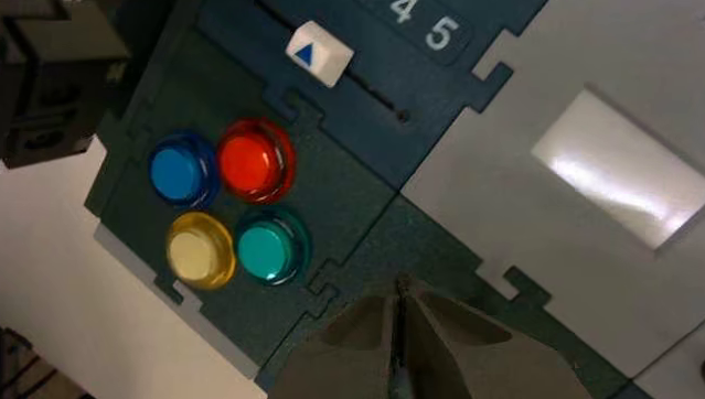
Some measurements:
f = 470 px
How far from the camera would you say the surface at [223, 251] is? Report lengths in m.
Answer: 0.192 m
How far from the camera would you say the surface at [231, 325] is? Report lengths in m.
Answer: 0.203 m
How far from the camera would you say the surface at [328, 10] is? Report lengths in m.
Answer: 0.162 m
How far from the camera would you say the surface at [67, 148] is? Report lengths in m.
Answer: 0.110 m
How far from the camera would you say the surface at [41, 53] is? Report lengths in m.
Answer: 0.083 m
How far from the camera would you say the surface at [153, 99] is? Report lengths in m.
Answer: 0.194 m
